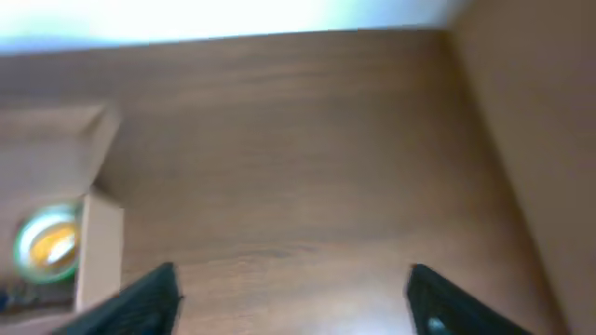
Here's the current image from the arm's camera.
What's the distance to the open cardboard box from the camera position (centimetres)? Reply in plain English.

In camera coordinates, the open cardboard box has a depth of 41 cm.

